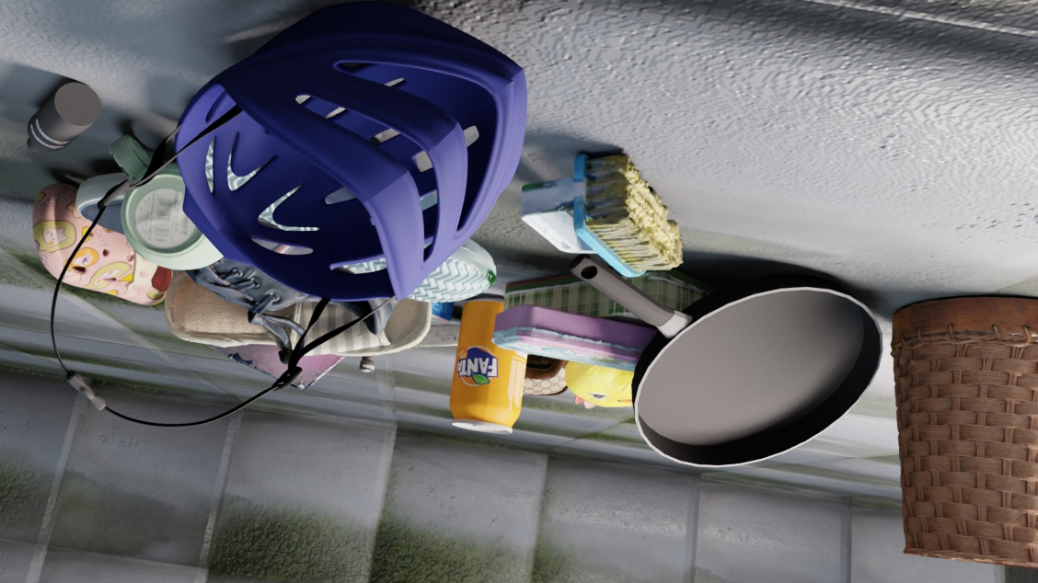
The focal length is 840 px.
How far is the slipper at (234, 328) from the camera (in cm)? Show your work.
Opposite edges: (163, 299), (429, 331)
Real span across the line of sight: about 26.7 cm
Apparent span = sqrt((429 - 163)^2 + (331 - 299)^2) = 268 px
Depth = focal length * real span / apparent span = 840 * 26.7 / 268 = 83.7 cm
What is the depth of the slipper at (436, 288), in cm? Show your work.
Opposite edges: (195, 272), (495, 267)
Real span across the line of sight: about 21.0 cm
Apparent span = sqrt((495 - 195)^2 + (272 - 267)^2) = 300 px
Depth = focal length * real span / apparent span = 840 * 21.0 / 300 = 58.8 cm
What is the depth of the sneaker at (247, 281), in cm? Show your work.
Opposite edges: (89, 178), (369, 350)
Real span across the line of sight: about 29.0 cm
Apparent span = sqrt((369 - 89)^2 + (350 - 178)^2) = 329 px
Depth = focal length * real span / apparent span = 840 * 29.0 / 329 = 74.0 cm
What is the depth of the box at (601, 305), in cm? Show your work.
Opposite edges: (504, 298), (708, 293)
Real span across the line of sight: about 20.0 cm
Apparent span = sqrt((708 - 504)^2 + (298 - 293)^2) = 204 px
Depth = focal length * real span / apparent span = 840 * 20.0 / 204 = 82.4 cm
